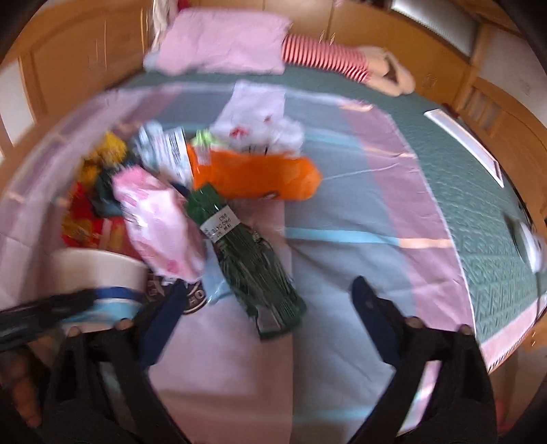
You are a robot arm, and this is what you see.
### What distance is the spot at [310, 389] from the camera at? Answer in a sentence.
Judging by eye, the spot at [310, 389] is 142 millimetres from the camera.

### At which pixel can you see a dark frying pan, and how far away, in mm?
I can't find the dark frying pan in this picture.

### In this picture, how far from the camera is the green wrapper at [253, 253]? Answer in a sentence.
Judging by eye, the green wrapper at [253, 253] is 148 millimetres from the camera.

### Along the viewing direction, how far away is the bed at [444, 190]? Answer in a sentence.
The z-distance from the camera to the bed at [444, 190] is 336 millimetres.

